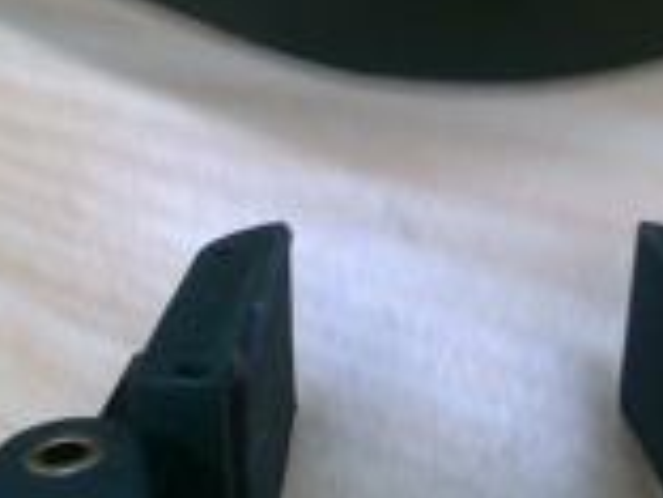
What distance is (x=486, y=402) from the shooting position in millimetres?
109

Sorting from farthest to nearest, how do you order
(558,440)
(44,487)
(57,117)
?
(57,117) → (558,440) → (44,487)

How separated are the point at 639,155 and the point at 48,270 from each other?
8.2 centimetres

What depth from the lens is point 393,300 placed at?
0.386 ft

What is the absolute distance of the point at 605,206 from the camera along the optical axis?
122 millimetres

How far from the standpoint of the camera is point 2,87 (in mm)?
143

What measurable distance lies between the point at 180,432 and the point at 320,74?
0.261 ft

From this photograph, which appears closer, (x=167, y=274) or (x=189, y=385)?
(x=189, y=385)

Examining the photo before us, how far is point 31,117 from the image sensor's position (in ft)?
0.46

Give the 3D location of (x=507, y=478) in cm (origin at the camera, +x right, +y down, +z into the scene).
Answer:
(2.0, 2.6, 10.4)

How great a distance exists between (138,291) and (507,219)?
0.05m

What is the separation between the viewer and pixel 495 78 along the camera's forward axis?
132mm

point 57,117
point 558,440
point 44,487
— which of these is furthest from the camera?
point 57,117

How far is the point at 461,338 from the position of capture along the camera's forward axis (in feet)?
0.38

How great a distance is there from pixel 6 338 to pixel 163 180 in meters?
0.03

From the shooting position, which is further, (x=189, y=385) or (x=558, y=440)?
(x=558, y=440)

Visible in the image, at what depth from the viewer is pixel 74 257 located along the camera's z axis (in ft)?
0.41

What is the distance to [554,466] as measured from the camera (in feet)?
0.34

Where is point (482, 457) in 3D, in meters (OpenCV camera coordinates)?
(0.018, 0.024, 0.106)

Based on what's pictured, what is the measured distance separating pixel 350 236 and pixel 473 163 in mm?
20

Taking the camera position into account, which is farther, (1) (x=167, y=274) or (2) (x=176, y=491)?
(1) (x=167, y=274)

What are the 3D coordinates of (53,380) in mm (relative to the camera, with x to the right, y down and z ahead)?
(-34, 16, 116)

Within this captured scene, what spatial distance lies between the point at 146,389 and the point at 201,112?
0.07m
